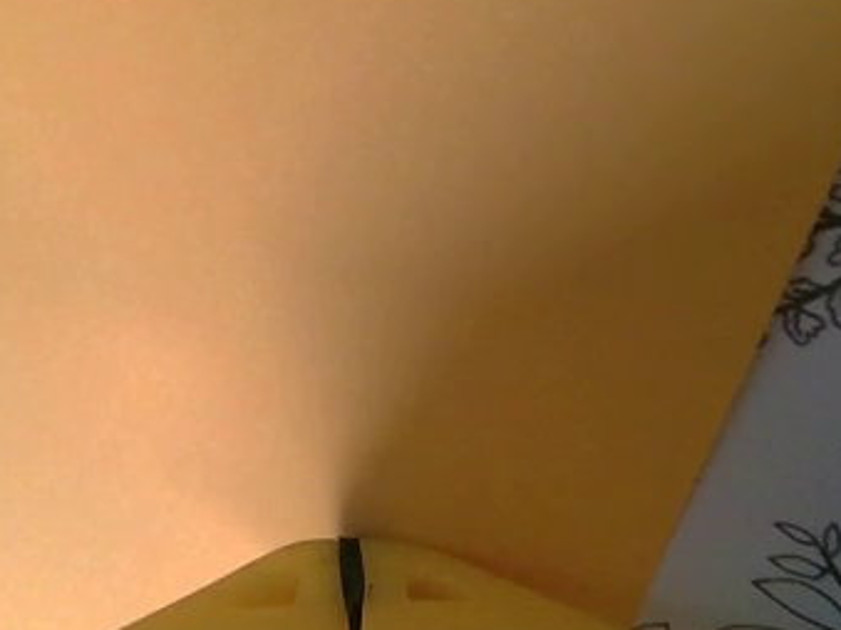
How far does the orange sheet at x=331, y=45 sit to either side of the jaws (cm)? Estimate: 0.2 centimetres left.
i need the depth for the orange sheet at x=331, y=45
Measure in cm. Approximately 6.9 centimetres.
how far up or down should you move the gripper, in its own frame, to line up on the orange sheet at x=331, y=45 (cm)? Nudge it 5.4 centimetres up.
